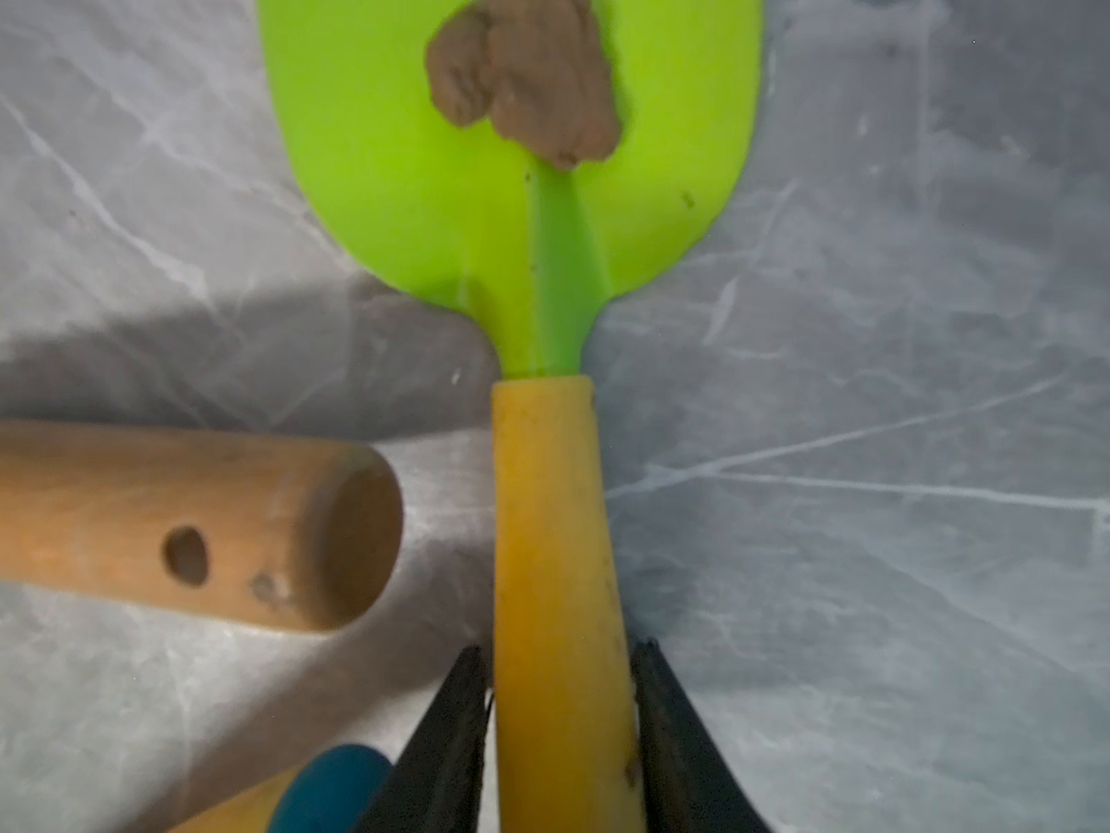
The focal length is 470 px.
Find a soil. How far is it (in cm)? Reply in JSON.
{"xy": [524, 71], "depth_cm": 7.1}
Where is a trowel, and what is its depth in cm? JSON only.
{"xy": [508, 216], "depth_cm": 7.5}
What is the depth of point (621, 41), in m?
0.073
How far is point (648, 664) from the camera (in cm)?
8.8
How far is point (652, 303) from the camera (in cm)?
8.4
